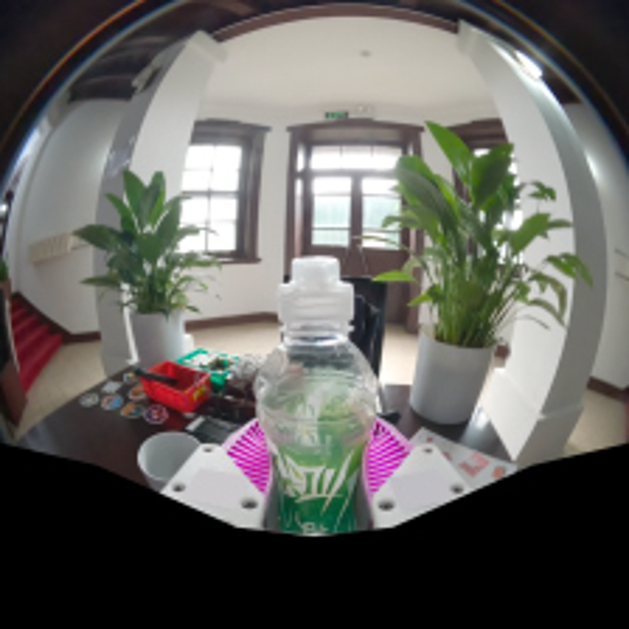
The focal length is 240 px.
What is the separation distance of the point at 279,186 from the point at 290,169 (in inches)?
11.84

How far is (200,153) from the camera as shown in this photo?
8.715ft

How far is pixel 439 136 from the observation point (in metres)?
0.337

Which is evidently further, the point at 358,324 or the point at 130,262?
the point at 358,324

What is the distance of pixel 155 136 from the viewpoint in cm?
88.9

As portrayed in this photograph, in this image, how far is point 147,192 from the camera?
0.385m

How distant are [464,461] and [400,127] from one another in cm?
368.2

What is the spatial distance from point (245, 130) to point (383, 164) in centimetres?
207.2

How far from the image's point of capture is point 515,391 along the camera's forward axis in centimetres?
85.3

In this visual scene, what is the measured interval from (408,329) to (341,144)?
117.11 inches

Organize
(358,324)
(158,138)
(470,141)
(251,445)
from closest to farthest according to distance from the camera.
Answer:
(251,445)
(358,324)
(158,138)
(470,141)

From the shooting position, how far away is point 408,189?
13.30 inches

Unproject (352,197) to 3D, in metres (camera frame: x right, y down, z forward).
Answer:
(0.528, -1.675, 3.269)

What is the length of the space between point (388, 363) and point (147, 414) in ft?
7.470

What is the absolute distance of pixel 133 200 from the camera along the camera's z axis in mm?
433

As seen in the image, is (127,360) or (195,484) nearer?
(195,484)

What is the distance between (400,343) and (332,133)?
10.210 feet

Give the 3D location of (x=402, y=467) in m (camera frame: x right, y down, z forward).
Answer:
(0.035, 0.061, 0.079)

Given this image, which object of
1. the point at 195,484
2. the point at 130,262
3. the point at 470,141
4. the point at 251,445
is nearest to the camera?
the point at 195,484

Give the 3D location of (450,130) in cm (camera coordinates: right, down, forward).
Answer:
(182.5, -247.5, 218.5)

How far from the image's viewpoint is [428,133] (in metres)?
2.430

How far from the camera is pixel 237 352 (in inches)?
98.04

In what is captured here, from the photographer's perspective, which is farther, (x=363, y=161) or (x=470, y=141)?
(x=363, y=161)
